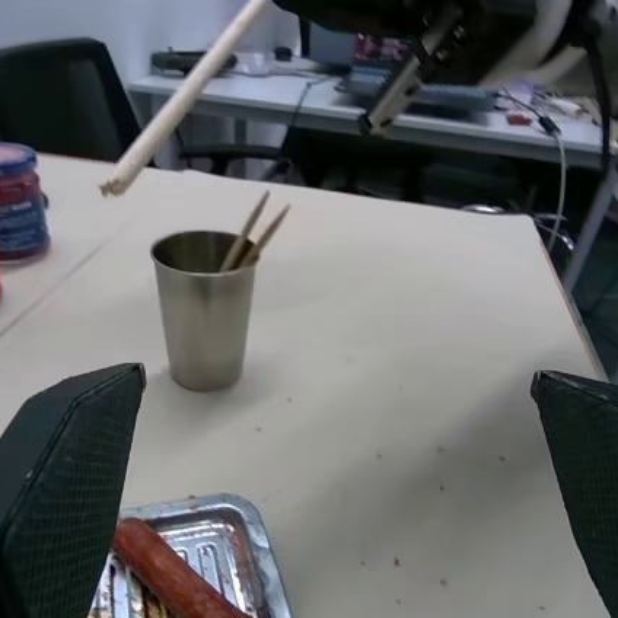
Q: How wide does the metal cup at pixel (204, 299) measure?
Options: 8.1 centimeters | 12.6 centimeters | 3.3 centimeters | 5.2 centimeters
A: 5.2 centimeters
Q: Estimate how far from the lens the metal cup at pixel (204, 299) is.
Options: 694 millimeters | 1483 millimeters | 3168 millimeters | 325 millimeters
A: 325 millimeters
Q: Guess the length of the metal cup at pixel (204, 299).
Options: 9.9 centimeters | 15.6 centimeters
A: 9.9 centimeters
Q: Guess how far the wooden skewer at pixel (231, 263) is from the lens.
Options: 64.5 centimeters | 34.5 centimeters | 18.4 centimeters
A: 34.5 centimeters
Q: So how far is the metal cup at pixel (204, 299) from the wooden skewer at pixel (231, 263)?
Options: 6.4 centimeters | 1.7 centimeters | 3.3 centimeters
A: 3.3 centimeters
